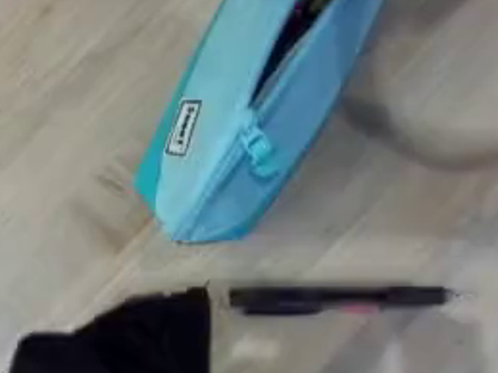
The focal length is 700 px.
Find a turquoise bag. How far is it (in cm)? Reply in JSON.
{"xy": [252, 100], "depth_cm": 35.2}
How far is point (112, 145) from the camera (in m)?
0.440
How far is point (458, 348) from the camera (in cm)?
41.7
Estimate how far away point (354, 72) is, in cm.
43.9
